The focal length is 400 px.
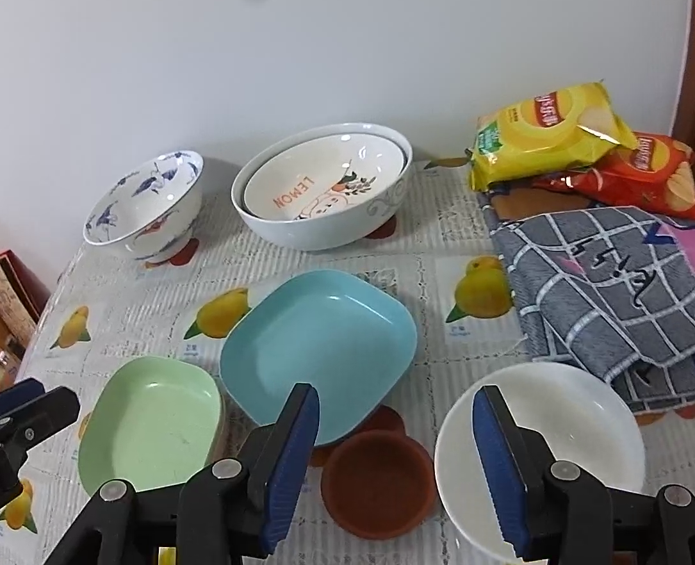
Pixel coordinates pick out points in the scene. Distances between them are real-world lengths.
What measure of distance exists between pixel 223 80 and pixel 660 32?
585 millimetres

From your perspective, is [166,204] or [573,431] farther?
[166,204]

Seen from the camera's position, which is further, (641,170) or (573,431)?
(641,170)

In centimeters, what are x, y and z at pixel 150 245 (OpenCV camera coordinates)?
(-22.5, -4.3, 40.9)

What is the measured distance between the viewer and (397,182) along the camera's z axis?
0.350 metres

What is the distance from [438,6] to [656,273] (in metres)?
0.366

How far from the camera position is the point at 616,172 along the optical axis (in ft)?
1.075

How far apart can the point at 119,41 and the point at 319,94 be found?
0.291m

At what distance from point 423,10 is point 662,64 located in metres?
0.347

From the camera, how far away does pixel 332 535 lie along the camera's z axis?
0.729ft

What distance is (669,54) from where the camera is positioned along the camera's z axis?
13.35 inches

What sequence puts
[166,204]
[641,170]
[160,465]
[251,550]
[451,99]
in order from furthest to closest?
[166,204] → [451,99] → [641,170] → [160,465] → [251,550]

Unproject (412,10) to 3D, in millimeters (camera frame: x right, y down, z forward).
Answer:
(63, -312, 370)

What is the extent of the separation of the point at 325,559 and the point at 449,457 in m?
0.114

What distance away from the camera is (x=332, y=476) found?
0.744ft

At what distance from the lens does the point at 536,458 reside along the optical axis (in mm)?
72

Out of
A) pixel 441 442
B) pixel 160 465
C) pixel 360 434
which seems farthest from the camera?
pixel 160 465

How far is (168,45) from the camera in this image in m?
0.398

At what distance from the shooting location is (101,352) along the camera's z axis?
38.0 cm

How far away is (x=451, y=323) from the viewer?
12.45 inches

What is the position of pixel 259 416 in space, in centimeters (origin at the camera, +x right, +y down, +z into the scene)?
(-6.6, 9.6, 27.3)

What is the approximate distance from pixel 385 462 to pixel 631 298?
228mm

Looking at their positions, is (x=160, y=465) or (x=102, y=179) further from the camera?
(x=102, y=179)
